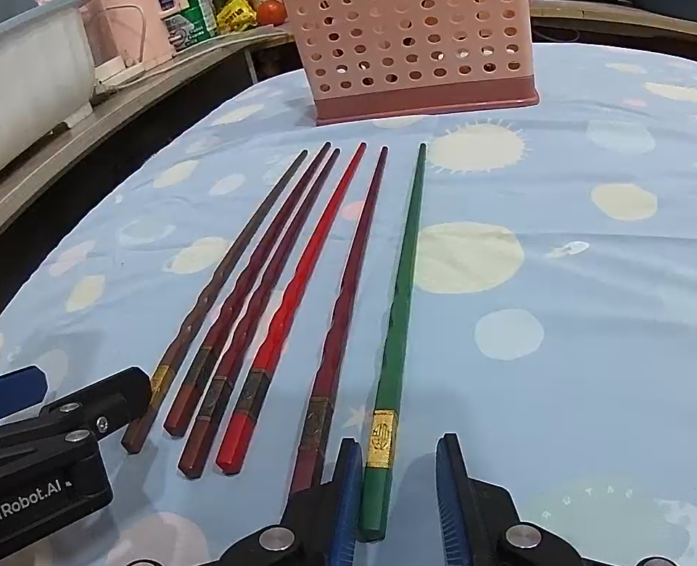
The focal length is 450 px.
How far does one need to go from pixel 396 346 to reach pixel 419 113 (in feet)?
0.789

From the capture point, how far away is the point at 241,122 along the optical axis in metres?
0.446

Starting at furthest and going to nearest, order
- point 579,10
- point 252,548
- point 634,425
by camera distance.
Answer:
1. point 579,10
2. point 634,425
3. point 252,548

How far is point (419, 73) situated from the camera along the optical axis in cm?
32.4

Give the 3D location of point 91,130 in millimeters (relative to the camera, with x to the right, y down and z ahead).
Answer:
(-285, -175, 417)

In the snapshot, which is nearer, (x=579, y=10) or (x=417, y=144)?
(x=417, y=144)

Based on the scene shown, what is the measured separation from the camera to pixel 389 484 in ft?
0.394

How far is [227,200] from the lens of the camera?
30.2 cm

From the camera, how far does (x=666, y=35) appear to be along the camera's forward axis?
0.597 metres

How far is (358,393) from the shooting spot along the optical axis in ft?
0.493

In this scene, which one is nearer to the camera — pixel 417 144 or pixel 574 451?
pixel 574 451

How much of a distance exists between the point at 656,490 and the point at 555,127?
248 mm

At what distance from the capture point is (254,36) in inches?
26.44

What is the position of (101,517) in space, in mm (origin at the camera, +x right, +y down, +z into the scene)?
(-98, 84, 135)

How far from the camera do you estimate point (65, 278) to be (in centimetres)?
29.6

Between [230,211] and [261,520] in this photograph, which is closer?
[261,520]

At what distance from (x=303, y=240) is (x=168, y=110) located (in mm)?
650

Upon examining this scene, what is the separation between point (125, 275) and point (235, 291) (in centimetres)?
10.6

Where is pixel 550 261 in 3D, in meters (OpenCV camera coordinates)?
(0.084, -0.011, 0.176)

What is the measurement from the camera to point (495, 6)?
0.897 ft

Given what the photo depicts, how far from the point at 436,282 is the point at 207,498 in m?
0.121

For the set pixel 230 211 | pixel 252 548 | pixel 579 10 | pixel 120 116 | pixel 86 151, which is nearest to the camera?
pixel 252 548

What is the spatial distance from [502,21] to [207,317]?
0.937ft
